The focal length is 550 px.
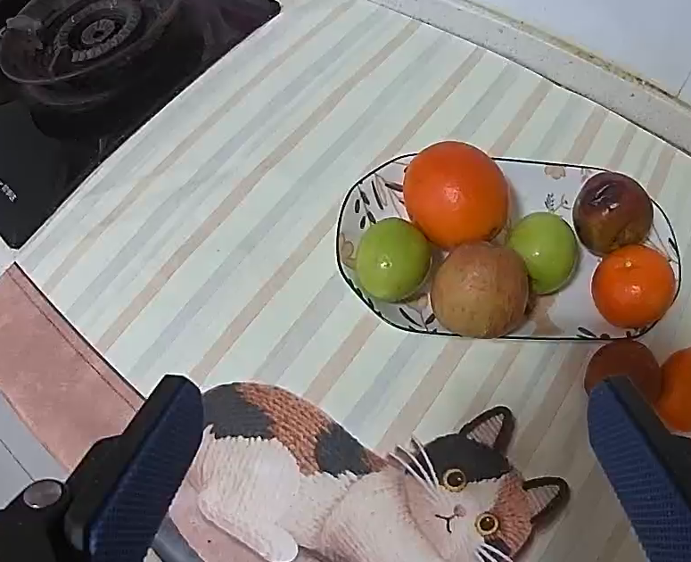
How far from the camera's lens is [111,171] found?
489 millimetres

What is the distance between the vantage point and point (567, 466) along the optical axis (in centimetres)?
35.2

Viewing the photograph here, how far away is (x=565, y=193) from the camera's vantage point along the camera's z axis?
435mm

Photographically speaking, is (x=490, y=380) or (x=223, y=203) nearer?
(x=490, y=380)

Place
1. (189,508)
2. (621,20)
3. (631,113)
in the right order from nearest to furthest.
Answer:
(189,508) → (621,20) → (631,113)

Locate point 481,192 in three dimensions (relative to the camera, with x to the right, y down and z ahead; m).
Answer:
(0.094, -0.061, 0.369)

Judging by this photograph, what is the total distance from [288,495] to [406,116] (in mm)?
348

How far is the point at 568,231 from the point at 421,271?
0.113 m

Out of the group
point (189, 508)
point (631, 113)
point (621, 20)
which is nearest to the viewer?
point (189, 508)

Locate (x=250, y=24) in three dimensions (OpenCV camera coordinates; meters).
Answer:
(-0.114, -0.289, 0.572)

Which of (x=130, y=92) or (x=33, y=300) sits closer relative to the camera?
(x=33, y=300)

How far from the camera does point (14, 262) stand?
0.451 metres

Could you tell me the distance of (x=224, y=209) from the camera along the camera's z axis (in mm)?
462

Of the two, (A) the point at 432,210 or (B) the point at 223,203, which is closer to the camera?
(A) the point at 432,210

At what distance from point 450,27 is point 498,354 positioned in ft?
1.183

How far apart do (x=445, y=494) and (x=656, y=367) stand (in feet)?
0.558

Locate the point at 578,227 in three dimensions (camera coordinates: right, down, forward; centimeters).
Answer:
(17.9, -4.0, 39.5)

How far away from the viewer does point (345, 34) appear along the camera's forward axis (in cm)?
55.6

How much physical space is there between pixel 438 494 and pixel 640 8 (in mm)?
439

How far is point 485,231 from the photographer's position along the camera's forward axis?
37.4cm

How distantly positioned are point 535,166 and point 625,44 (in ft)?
0.536

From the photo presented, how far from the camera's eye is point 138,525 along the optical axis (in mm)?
87

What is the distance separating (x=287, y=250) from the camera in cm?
44.2
